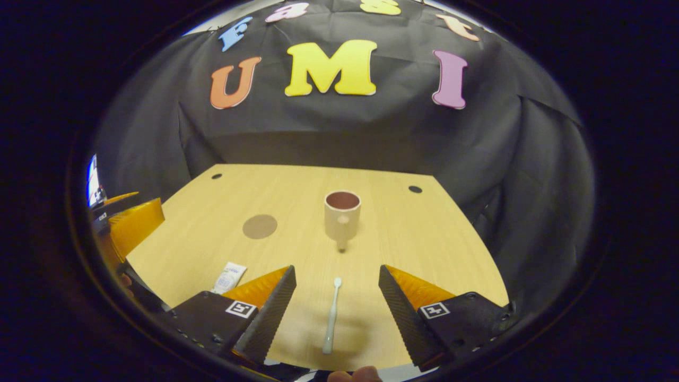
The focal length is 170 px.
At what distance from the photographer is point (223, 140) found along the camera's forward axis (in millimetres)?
647

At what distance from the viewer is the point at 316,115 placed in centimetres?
59.1

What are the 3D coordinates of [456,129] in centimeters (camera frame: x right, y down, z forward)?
(49.1, -31.6, 53.7)

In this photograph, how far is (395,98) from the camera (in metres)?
0.513

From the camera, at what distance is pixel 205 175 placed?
0.623 meters

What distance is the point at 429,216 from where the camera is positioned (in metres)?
0.451

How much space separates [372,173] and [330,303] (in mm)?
573

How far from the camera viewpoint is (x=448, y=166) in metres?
0.650

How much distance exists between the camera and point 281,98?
551 mm

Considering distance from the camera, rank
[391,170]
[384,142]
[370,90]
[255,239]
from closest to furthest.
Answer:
[255,239] → [370,90] → [384,142] → [391,170]

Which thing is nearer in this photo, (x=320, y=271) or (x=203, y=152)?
(x=320, y=271)

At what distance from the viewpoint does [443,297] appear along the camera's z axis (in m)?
0.076

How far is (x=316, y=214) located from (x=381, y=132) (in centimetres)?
43.5

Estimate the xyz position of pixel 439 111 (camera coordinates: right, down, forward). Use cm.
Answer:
(39.2, -37.7, 50.6)

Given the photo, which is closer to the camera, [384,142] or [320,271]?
[320,271]

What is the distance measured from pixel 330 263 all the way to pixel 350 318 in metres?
0.132

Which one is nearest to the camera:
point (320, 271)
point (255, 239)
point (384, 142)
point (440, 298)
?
point (440, 298)

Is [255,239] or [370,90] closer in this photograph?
[255,239]

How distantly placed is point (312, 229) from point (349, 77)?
60.8 cm

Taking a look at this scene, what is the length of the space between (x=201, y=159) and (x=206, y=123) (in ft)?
0.803

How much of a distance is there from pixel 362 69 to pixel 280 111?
37.2 cm

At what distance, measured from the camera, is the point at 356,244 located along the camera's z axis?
35.9 cm

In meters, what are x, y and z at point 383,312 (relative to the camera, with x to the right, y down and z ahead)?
(0.072, 0.221, 0.213)
